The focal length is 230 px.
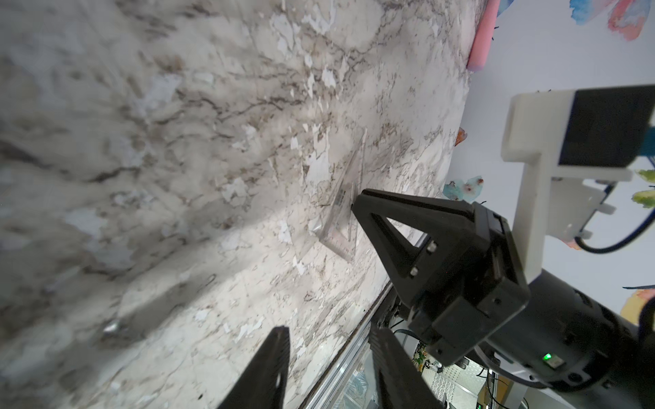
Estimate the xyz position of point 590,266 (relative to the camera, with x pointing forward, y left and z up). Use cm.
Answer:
(47.6, -54.0, -11.3)

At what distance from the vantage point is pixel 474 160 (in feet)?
1.774

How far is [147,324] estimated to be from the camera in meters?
0.086

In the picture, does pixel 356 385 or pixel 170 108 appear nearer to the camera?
pixel 170 108

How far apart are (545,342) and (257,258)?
0.519 feet

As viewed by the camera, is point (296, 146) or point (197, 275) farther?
point (296, 146)

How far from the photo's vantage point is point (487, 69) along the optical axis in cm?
47.9

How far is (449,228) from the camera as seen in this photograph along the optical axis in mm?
134

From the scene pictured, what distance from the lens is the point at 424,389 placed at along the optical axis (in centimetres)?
6.3

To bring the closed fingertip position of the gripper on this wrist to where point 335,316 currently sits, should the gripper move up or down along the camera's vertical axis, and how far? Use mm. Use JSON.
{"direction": "down", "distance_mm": 53}

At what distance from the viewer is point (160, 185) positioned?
0.077 meters

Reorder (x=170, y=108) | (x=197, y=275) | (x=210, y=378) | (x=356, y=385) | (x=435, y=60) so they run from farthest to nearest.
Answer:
1. (x=356, y=385)
2. (x=435, y=60)
3. (x=210, y=378)
4. (x=197, y=275)
5. (x=170, y=108)

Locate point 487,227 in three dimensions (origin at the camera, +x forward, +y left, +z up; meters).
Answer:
(0.138, -0.094, -0.011)

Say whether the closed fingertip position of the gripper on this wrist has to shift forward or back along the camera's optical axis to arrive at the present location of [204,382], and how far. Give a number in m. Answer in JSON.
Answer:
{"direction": "forward", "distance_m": 0.022}

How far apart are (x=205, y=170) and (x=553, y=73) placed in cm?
61.6

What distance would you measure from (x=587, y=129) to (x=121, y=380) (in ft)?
0.622

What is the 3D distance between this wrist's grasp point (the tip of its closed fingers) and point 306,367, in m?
0.147

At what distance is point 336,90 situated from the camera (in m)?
0.137

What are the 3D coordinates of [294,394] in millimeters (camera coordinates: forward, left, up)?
(207, 32, -157)

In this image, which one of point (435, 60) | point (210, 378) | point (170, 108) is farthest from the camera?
point (435, 60)

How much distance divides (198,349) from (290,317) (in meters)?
0.068

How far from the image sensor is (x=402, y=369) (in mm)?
69

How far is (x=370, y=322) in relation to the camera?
0.337 metres

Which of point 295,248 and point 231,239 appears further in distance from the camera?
point 295,248

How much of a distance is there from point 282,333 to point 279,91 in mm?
97

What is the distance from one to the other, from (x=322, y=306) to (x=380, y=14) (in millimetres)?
213

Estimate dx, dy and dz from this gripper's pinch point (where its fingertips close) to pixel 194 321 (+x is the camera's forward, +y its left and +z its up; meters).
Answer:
(0.007, 0.061, 0.003)
